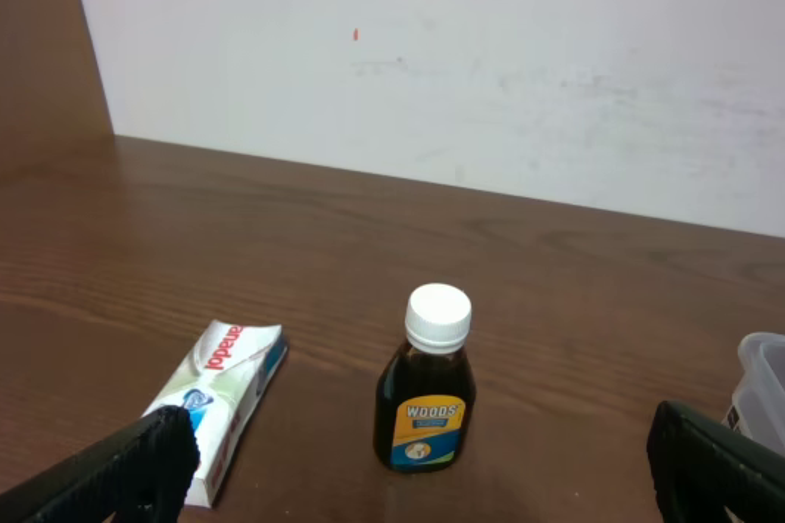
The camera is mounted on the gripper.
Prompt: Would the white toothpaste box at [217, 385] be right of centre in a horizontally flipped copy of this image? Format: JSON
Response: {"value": "yes"}

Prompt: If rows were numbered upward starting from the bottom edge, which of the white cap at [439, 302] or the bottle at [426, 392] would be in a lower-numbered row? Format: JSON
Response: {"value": "the bottle"}

